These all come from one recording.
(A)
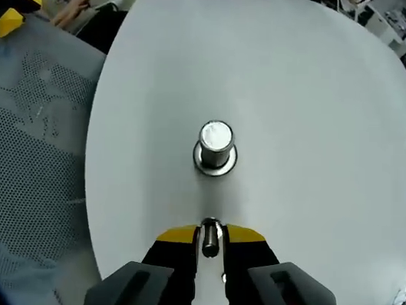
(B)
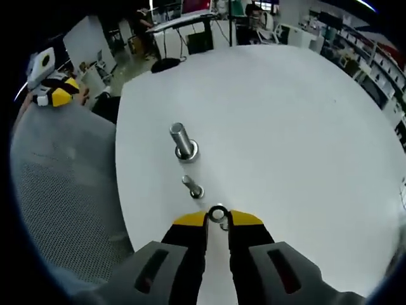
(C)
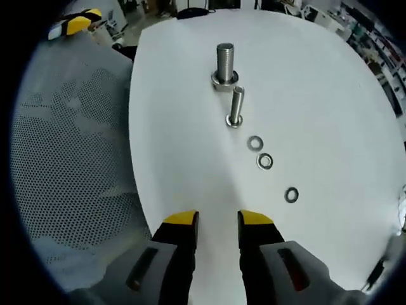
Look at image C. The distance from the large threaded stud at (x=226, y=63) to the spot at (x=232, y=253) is 22 cm.
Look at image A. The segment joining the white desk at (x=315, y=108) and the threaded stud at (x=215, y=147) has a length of 16 cm.
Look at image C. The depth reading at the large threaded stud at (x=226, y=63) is 13 cm.
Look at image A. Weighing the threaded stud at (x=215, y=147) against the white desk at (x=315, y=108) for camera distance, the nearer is the threaded stud.
